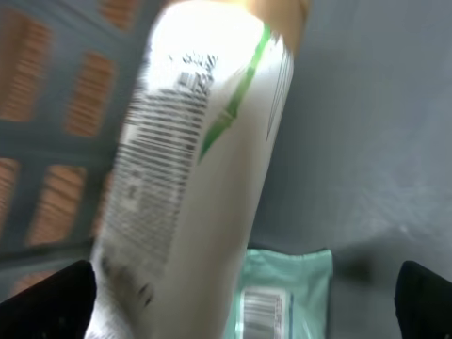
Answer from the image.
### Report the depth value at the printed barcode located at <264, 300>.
4.5 inches

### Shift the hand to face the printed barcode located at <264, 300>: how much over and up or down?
0.4 inches right / 0.9 inches down

